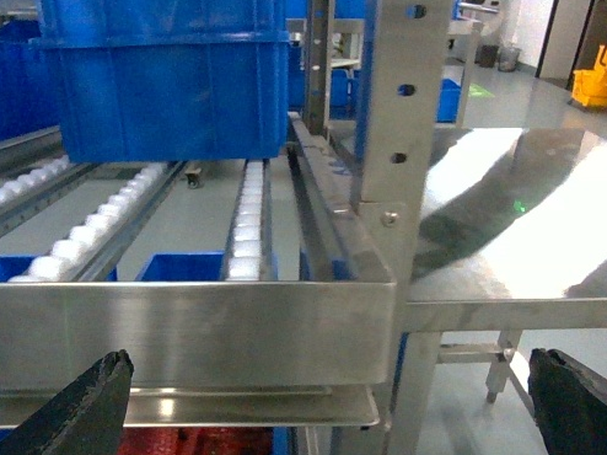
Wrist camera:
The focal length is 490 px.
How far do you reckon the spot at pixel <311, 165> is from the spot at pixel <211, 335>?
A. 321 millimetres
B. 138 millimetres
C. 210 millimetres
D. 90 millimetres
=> A.
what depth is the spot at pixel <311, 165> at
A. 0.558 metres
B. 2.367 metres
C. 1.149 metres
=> A.
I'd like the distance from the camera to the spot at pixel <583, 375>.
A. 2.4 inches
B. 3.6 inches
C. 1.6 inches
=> B.
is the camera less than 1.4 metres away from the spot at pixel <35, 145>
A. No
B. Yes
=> B.
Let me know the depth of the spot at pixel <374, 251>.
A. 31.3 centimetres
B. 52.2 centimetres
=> A.
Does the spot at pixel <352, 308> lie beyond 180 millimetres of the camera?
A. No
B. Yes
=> B.
